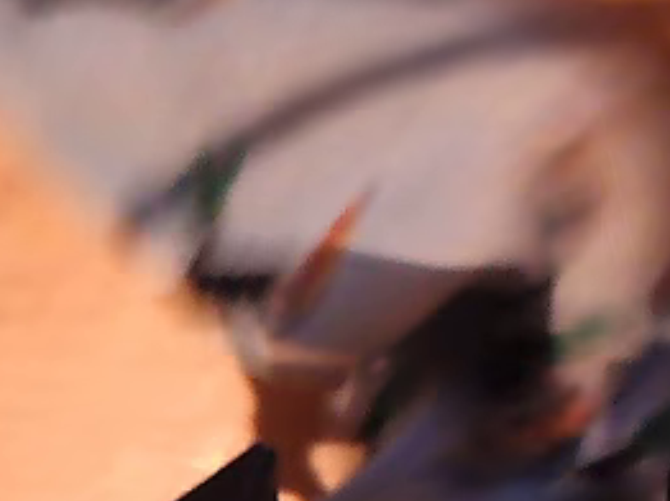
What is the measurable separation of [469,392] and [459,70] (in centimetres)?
4.5

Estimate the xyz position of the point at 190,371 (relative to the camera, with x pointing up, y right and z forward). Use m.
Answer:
(-0.018, -0.022, 0.179)

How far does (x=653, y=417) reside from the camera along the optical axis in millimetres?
154

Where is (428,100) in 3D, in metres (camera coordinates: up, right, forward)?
(0.021, 0.013, 0.161)

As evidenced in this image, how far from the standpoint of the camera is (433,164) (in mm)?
160

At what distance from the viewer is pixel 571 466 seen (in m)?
0.15

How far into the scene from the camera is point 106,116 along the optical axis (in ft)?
0.57

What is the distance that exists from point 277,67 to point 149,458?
0.205ft

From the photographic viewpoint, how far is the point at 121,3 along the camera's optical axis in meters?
0.17

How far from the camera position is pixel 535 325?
0.15 metres

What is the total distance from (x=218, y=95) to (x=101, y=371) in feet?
0.15

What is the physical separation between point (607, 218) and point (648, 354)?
0.02 meters

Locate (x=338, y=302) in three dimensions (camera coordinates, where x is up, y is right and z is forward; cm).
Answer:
(-0.7, 0.1, 16.1)

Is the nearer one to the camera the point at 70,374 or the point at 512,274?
the point at 512,274

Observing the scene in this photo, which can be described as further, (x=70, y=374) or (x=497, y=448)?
(x=70, y=374)

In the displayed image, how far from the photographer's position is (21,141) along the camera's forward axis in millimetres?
184

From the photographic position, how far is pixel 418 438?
0.487ft

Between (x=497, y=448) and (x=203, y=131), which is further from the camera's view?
(x=203, y=131)

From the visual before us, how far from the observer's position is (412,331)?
15.5cm

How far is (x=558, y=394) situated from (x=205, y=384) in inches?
2.22
